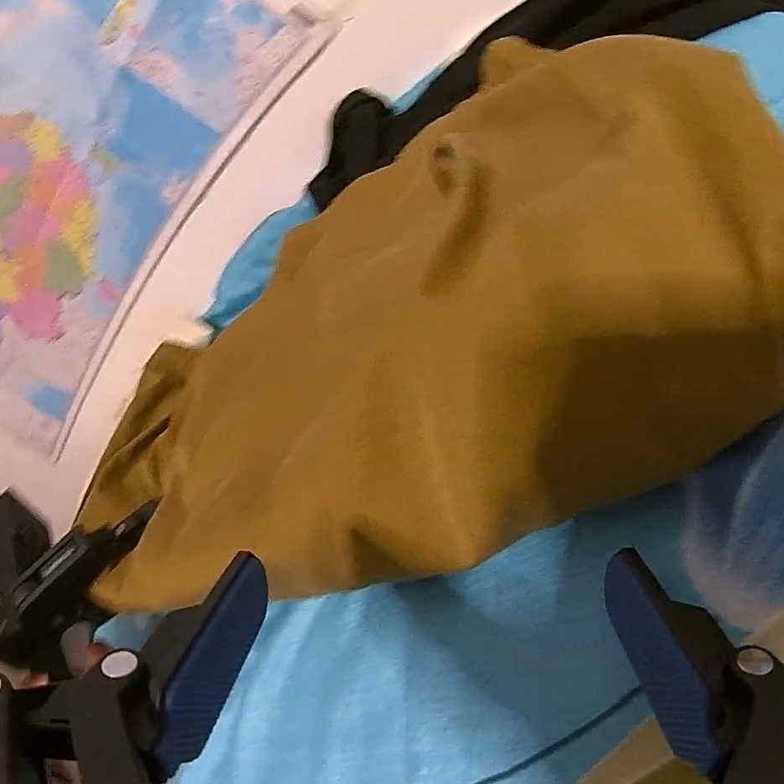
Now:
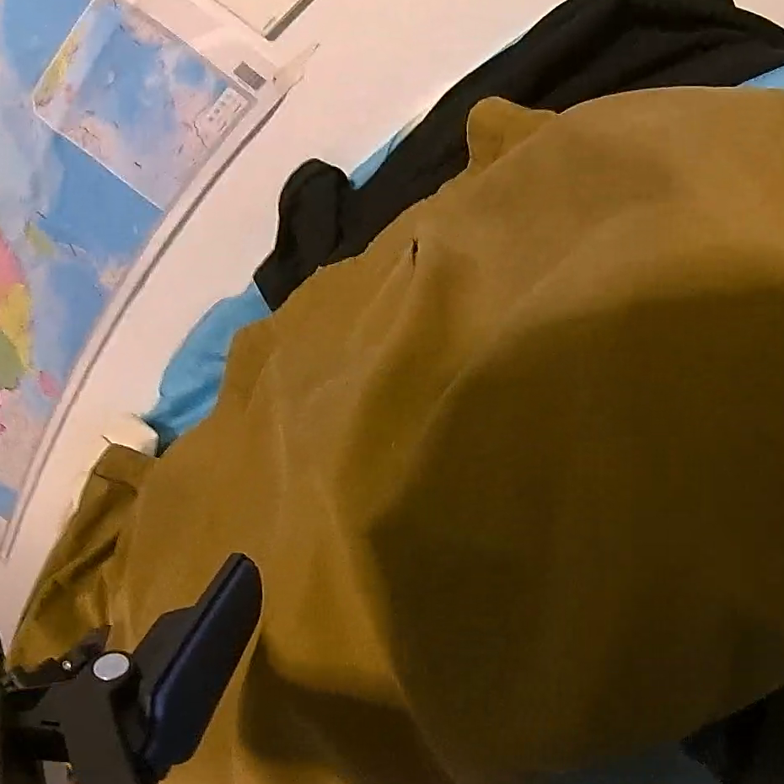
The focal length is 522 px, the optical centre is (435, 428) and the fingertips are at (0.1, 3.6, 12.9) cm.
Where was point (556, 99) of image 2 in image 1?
[565, 38]
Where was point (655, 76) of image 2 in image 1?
[655, 21]
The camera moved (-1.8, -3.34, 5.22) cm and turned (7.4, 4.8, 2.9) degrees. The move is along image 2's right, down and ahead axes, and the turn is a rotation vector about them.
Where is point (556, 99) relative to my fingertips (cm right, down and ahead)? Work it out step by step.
In image 1: (565, 38)
Lens distortion: too large to triangulate
Estimated depth ≈ 25.1 cm
Right of the camera ≈ 7.0 cm
Down from the camera ≈ -19.0 cm
Offset = (right, down, depth) - fingertips = (7.0, -19.0, 25.1) - (0.1, 3.6, 12.9) = (6.9, -22.6, 12.2) cm
Between the fingers? no
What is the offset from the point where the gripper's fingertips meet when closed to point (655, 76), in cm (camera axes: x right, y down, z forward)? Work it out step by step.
In image 1: (655, 21)
Lens distortion: too large to triangulate
Estimated depth ≈ 21.0 cm
Right of the camera ≈ 11.6 cm
Down from the camera ≈ -18.5 cm
Offset = (right, down, depth) - fingertips = (11.6, -18.5, 21.0) - (0.1, 3.6, 12.9) = (11.5, -22.1, 8.1) cm
Between the fingers? no
